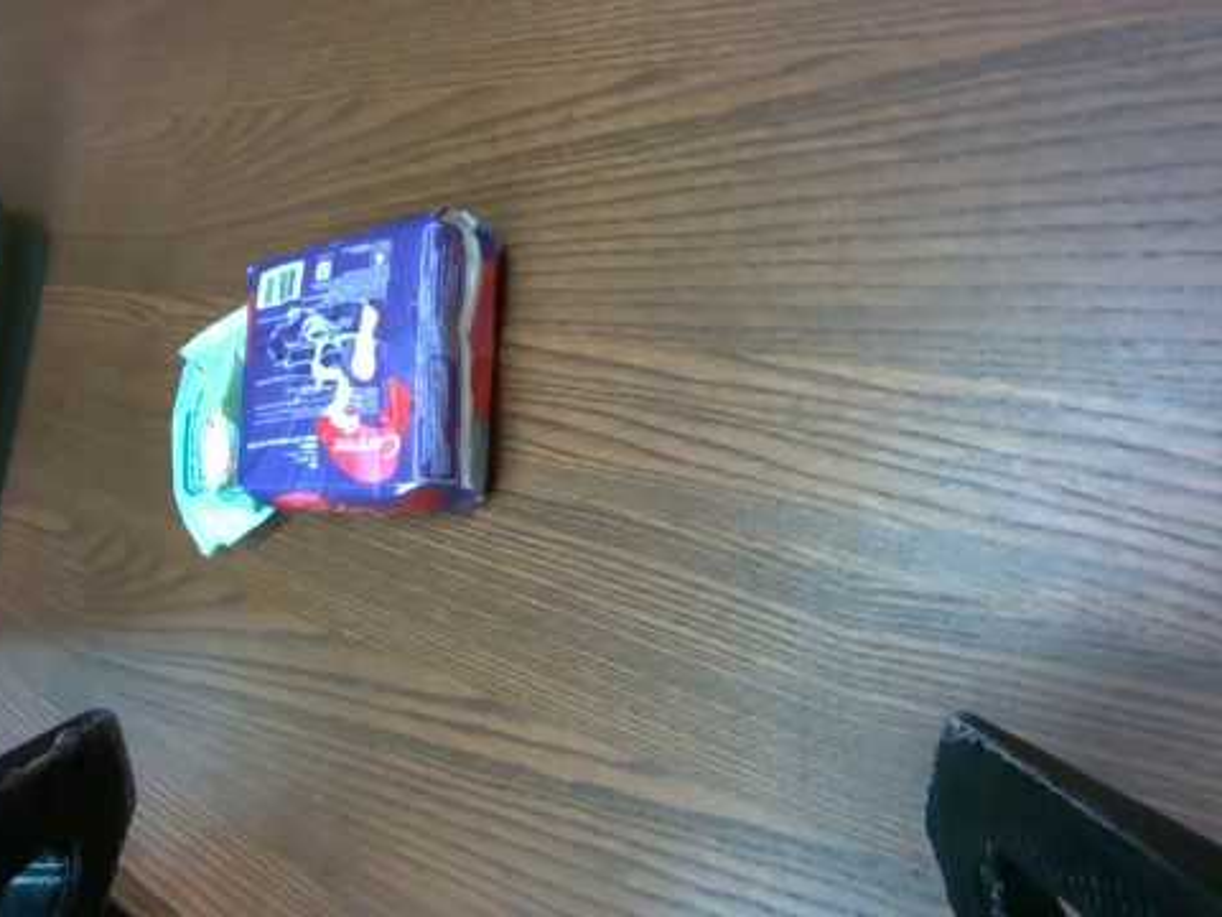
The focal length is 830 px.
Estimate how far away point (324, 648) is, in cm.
42.3
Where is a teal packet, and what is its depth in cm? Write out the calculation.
Pixel: (222, 513)
Edges: (201, 332), (228, 545)
Apparent size = sqrt((228 - 201)^2 + (545 - 332)^2) = 215 px
Physical size: about 12.0 cm
Distance = focal length * physical size / apparent size = 830 * 12.0 / 215 = 46.3 cm
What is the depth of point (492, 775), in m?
0.359
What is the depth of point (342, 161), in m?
0.462
